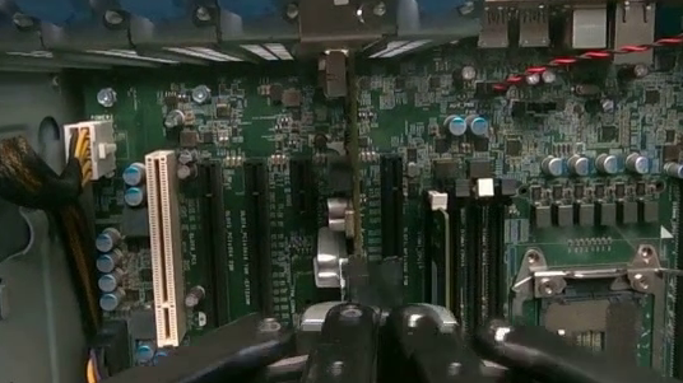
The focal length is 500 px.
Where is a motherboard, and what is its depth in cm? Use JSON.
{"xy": [512, 173], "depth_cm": 23.4}
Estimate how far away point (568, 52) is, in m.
0.220
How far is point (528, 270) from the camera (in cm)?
23.7
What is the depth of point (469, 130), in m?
0.230
